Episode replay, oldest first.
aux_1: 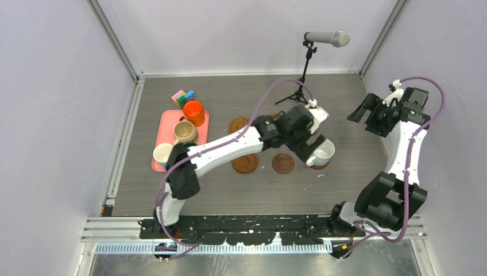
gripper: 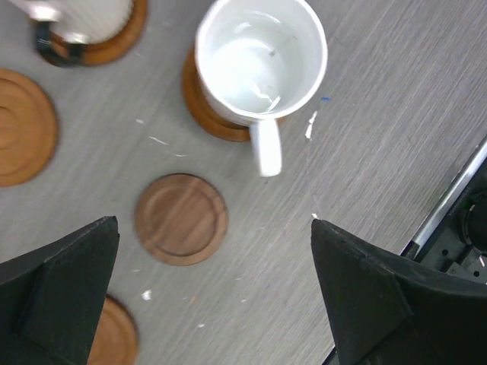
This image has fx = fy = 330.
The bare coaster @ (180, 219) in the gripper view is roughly 0.090 metres across.
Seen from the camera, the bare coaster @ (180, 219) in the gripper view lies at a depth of 0.317 metres.
